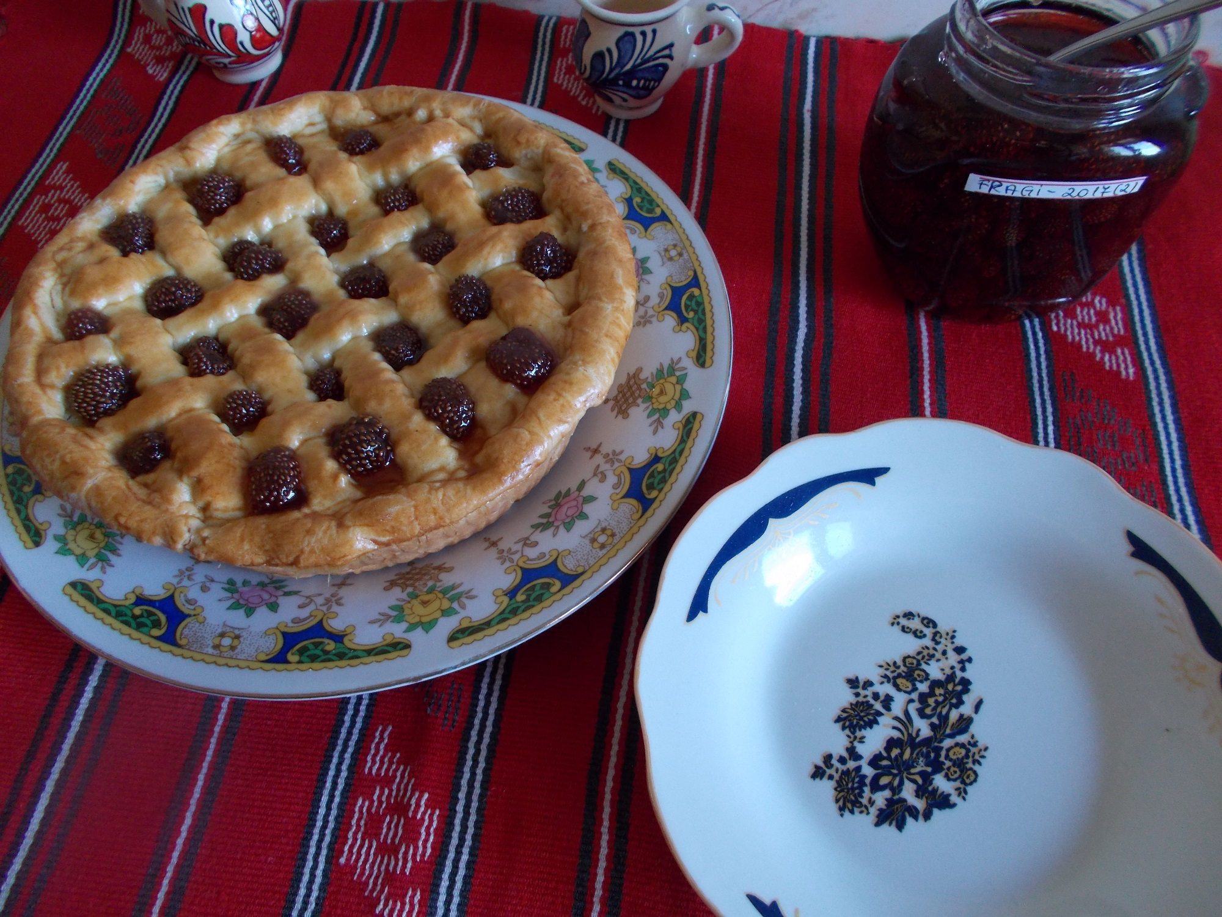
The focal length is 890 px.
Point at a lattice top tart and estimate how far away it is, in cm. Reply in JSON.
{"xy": [321, 331], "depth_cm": 33.7}
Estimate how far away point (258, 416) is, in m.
0.324
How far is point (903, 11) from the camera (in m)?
0.496
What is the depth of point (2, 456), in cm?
33.3
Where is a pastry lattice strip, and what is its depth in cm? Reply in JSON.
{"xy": [336, 313], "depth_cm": 33.9}
